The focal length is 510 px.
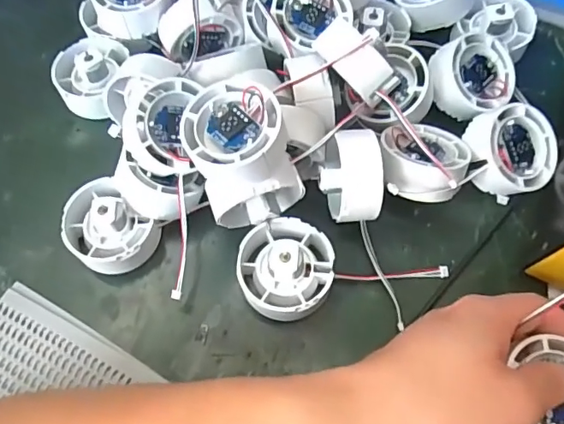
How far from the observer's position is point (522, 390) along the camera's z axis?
213 mm

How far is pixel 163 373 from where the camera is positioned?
28.3cm

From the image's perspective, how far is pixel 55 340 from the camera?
0.287 meters

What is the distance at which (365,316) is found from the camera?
29.8 cm

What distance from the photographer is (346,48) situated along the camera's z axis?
0.928ft

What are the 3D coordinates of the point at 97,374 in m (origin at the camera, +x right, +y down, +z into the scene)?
(-0.101, 0.089, 0.280)

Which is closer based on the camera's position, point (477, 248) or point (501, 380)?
point (501, 380)

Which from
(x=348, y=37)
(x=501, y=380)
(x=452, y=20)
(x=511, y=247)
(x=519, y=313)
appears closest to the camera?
(x=501, y=380)

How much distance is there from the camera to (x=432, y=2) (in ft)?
1.170

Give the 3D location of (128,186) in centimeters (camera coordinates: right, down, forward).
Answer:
(-9.2, -1.5, 30.3)

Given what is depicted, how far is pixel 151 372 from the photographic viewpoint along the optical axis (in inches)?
11.14

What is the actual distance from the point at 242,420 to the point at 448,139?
0.211 meters

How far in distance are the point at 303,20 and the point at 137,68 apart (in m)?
0.113

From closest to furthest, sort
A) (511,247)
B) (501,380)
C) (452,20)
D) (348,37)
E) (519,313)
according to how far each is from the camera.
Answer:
(501,380), (519,313), (348,37), (511,247), (452,20)

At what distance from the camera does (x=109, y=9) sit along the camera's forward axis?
1.077 ft

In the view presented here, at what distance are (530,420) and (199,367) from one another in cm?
16.1

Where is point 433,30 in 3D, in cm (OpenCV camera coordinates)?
(11.0, -13.2, 36.9)

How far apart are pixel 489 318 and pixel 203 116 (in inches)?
6.75

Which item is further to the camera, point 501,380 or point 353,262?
point 353,262

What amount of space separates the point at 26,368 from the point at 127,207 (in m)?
0.104

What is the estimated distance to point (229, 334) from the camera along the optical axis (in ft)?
0.953

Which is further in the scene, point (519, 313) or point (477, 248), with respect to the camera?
point (477, 248)

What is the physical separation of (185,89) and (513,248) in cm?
21.9
